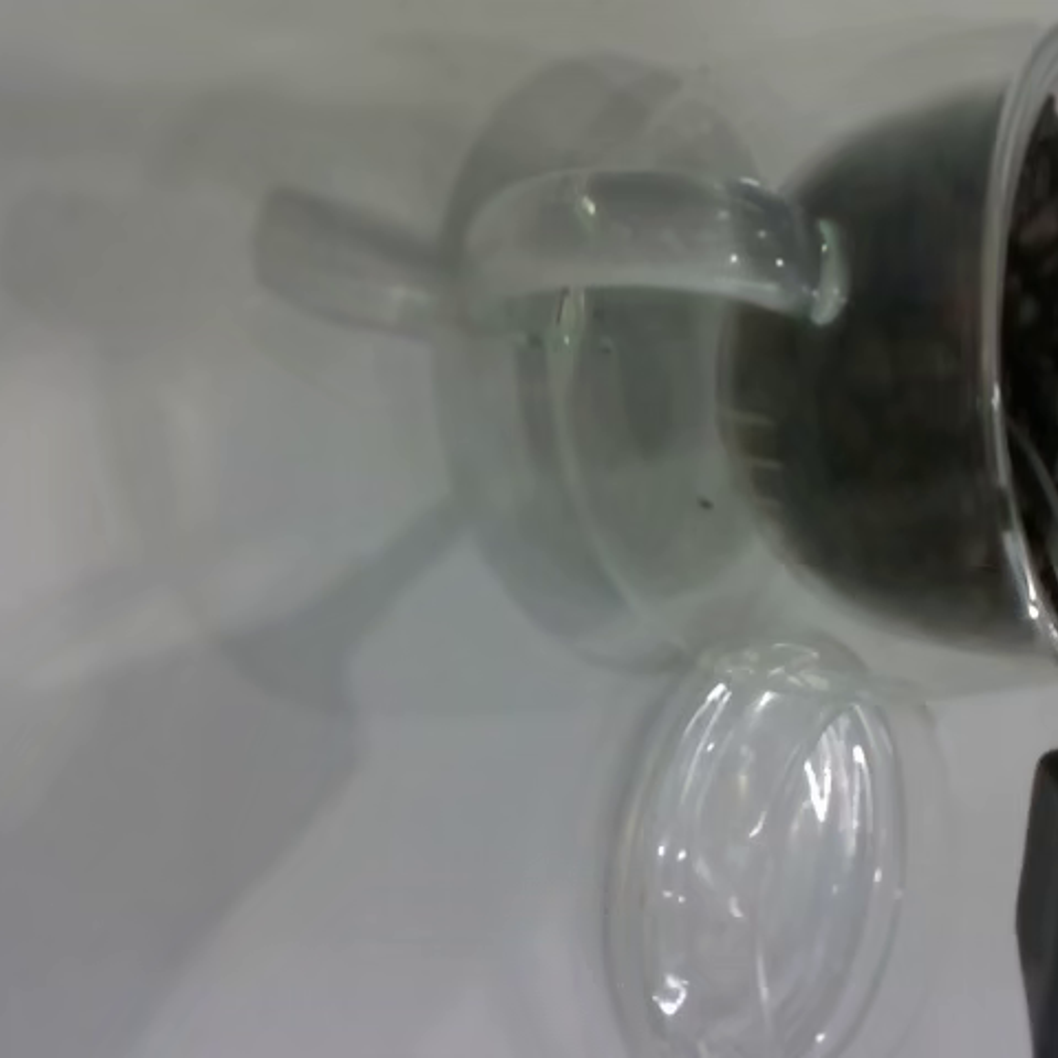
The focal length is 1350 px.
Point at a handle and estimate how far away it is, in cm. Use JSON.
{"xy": [679, 232], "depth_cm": 16.2}
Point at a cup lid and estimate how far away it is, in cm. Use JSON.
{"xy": [759, 909], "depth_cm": 26.6}
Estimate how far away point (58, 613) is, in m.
0.15
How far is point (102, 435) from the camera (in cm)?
15.9
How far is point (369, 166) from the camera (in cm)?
18.9
